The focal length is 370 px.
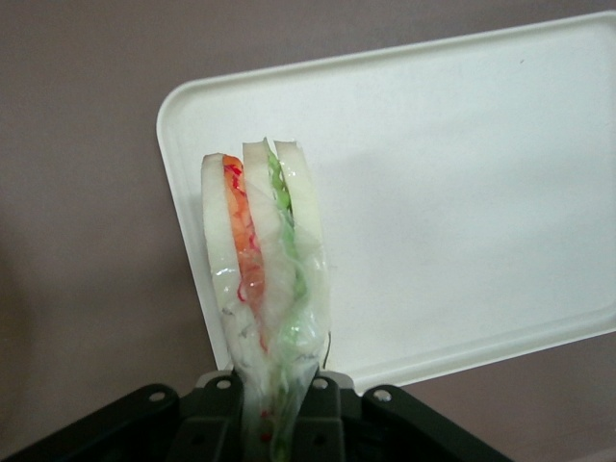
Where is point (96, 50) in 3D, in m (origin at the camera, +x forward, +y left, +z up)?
(0.257, 0.148, 0.129)

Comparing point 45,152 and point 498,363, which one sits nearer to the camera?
point 45,152

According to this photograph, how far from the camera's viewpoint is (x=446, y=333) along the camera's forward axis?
323 millimetres

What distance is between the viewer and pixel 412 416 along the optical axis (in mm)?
100

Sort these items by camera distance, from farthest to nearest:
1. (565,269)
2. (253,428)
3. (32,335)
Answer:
(565,269)
(32,335)
(253,428)

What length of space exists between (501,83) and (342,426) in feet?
0.979

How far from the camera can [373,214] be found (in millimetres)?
298

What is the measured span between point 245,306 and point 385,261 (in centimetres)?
19.4

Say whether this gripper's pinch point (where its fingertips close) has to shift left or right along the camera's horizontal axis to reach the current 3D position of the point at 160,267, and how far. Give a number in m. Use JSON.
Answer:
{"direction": "left", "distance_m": 0.104}

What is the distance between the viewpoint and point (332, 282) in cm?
30.3

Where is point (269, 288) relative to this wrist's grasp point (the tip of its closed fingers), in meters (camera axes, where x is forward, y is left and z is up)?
(-0.033, 0.002, 0.034)

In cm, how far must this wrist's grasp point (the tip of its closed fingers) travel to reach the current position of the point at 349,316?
15.3

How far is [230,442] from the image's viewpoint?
9.4 centimetres

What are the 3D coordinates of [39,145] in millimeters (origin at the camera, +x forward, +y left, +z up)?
(263, 192, 64)

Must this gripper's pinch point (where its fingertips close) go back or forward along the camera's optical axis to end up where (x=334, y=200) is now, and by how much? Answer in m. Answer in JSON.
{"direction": "forward", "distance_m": 0.128}

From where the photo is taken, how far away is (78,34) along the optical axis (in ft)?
0.833

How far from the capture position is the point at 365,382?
0.320 meters

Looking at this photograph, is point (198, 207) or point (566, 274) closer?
point (198, 207)

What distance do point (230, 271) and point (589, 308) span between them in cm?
35.1

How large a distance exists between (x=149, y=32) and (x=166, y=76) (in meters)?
0.031

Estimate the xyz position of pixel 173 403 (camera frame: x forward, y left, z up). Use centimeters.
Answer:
(11.0, 4.1, -5.0)

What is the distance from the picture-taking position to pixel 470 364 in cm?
32.5

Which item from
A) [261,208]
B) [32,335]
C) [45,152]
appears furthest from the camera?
[32,335]

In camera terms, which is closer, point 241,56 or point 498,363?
point 241,56

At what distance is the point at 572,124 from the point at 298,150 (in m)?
0.267

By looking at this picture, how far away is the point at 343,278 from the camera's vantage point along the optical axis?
30.4cm
